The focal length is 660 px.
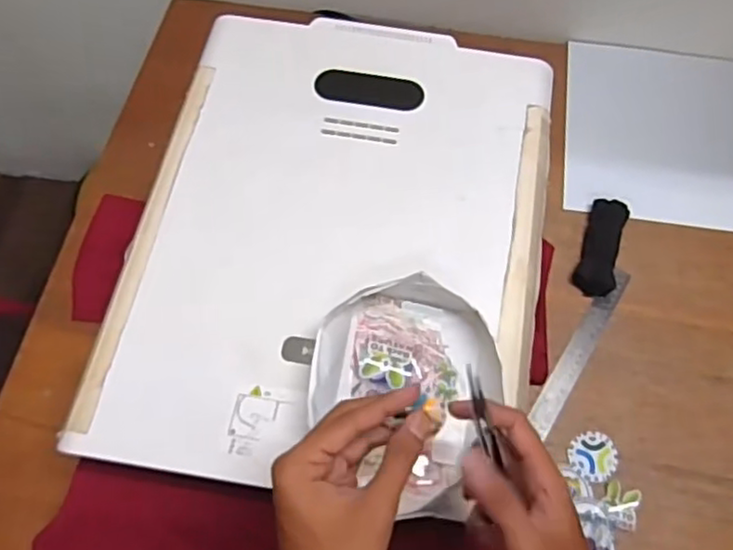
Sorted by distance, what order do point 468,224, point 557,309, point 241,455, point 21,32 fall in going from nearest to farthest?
1. point 241,455
2. point 468,224
3. point 557,309
4. point 21,32

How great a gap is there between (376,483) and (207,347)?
0.913ft

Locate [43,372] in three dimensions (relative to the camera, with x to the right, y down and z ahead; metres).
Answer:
(-0.372, 0.110, 0.799)

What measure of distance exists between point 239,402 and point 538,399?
34.9cm

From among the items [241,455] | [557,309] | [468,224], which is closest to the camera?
[241,455]

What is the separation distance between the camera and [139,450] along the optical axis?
23.67 inches

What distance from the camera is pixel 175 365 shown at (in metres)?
0.62

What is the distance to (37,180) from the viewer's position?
6.073 ft

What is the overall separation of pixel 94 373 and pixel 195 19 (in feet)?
2.02

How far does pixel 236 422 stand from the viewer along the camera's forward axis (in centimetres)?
60.2

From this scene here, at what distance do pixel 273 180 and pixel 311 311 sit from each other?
0.15 meters

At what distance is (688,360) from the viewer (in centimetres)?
76.4

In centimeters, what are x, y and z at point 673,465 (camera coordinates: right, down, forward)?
(34.7, 21.4, 73.7)

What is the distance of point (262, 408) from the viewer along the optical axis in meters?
0.60

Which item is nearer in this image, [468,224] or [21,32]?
[468,224]

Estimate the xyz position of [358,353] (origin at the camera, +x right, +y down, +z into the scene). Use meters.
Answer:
(-0.006, 0.070, 0.607)

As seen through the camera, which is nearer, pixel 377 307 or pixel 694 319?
pixel 377 307

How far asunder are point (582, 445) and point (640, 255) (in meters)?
0.25

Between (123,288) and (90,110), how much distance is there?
169.9cm

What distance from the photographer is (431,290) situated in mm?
591

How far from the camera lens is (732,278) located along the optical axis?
821 millimetres

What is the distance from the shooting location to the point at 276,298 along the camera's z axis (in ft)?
2.12

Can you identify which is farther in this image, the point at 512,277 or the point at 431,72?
the point at 431,72
